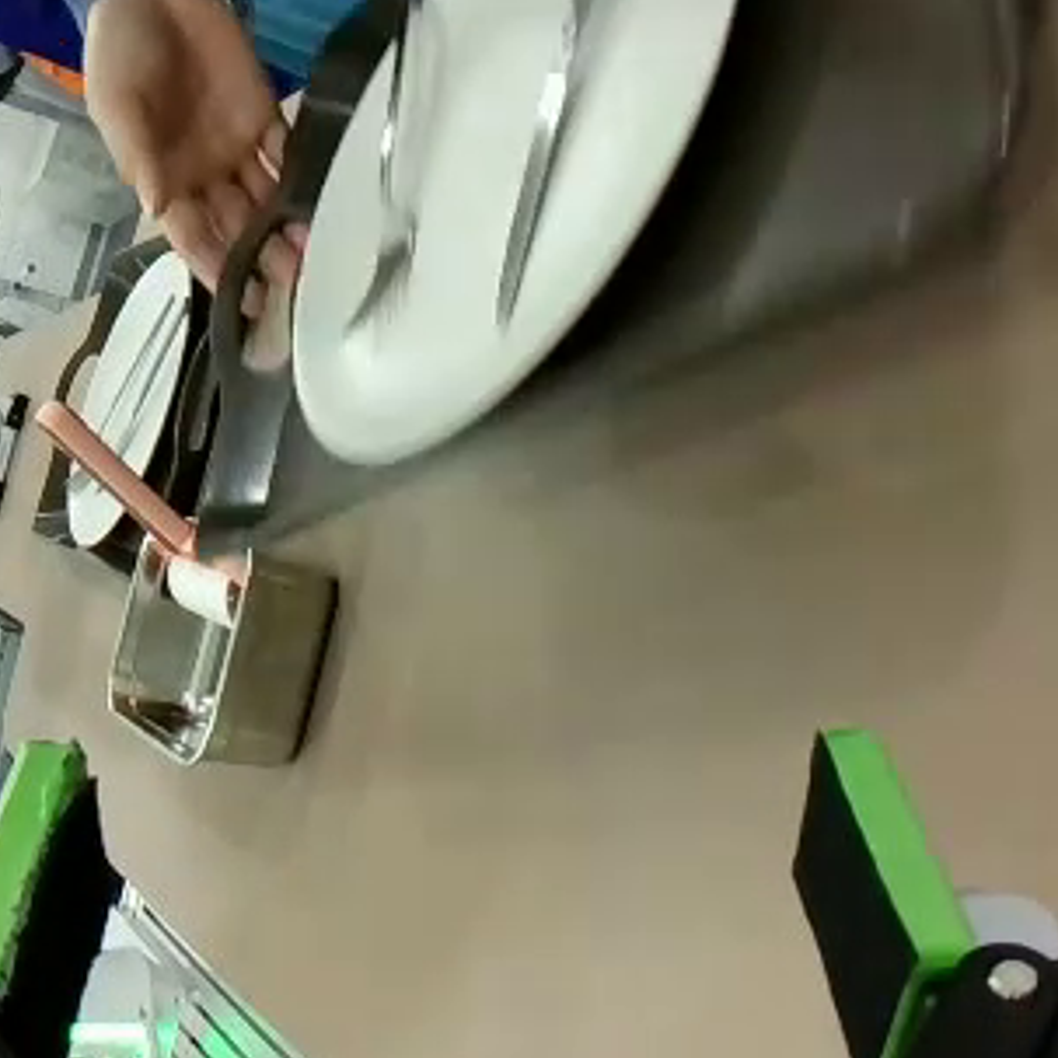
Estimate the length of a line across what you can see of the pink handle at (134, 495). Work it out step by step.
Physical span ≈ 11.4 cm
Endpoints: (43, 407), (191, 549)
Span in the image = √((191 - 43)² + (549 - 407)²) = 205 px
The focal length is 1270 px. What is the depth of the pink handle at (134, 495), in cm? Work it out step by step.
Depth = focal length × physical span / span in the image = 1270 × 11.4 / 205 = 70.6 cm
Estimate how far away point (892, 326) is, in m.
0.39
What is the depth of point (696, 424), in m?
0.46
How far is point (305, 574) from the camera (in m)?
0.64
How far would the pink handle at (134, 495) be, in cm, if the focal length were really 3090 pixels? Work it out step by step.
Depth = focal length × physical span / span in the image = 3090 × 11.4 / 205 = 171.8 cm
